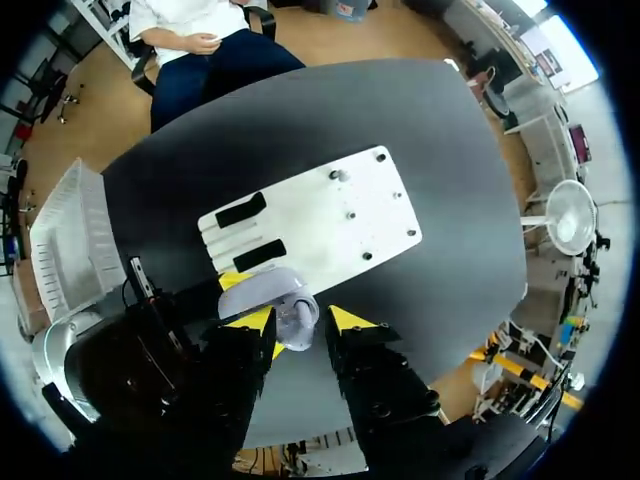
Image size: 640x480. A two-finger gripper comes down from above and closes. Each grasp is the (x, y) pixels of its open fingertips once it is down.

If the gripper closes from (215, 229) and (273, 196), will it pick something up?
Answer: Yes

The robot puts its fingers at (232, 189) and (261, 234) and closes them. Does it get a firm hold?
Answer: Yes

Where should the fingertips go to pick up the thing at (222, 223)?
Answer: [[237, 198], [249, 227]]

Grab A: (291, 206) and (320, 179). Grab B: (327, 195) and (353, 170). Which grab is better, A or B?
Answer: B

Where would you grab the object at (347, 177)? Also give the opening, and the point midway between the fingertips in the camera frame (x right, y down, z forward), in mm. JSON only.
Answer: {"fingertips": [[326, 182], [352, 175]], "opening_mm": 38, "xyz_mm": [42, -73, 277]}

